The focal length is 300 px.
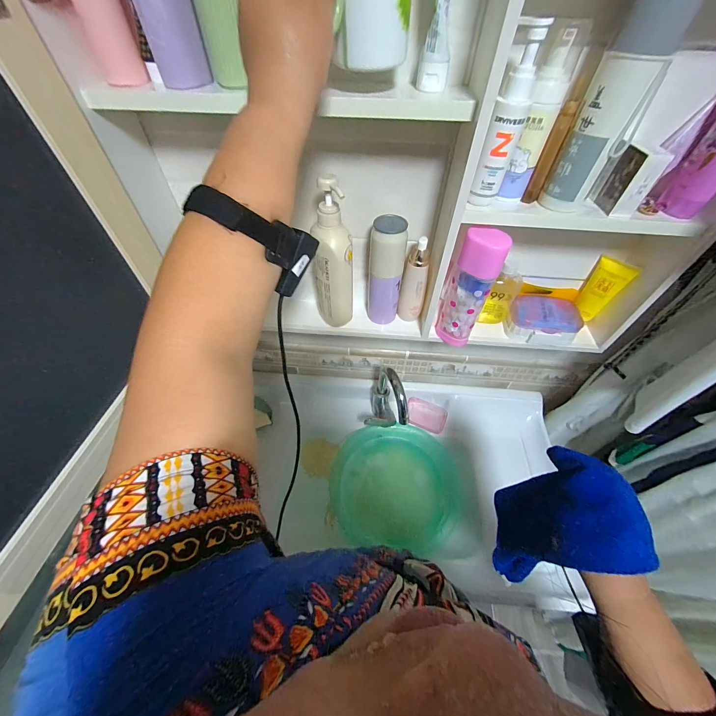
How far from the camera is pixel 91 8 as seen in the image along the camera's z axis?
0.307m

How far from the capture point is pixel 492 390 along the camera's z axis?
870mm

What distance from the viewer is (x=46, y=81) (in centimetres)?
30.2

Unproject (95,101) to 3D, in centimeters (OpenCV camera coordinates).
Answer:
(-30.6, -29.8, 35.0)

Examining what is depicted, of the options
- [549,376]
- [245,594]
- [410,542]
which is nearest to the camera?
[245,594]

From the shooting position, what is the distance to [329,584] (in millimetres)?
239

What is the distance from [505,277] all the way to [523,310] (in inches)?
3.26

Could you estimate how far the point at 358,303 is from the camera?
60.3 centimetres

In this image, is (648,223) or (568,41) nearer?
(568,41)

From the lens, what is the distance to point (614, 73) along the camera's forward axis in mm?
306

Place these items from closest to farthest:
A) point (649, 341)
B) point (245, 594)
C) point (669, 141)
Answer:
point (245, 594), point (669, 141), point (649, 341)

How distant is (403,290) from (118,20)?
47.5 cm

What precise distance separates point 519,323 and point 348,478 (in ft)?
1.797

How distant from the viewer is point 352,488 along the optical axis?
775 mm

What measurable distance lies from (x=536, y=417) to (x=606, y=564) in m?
0.599

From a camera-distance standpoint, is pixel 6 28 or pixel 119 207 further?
pixel 119 207

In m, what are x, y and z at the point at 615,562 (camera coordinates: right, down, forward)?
(0.244, 0.193, 0.285)

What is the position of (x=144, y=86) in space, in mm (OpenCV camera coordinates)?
(-255, -324, 360)

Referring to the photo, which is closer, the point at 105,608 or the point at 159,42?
the point at 105,608

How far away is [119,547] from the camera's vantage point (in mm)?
157

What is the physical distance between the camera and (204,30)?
0.333m

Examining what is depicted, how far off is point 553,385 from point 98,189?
1019 millimetres

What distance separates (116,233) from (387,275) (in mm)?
385
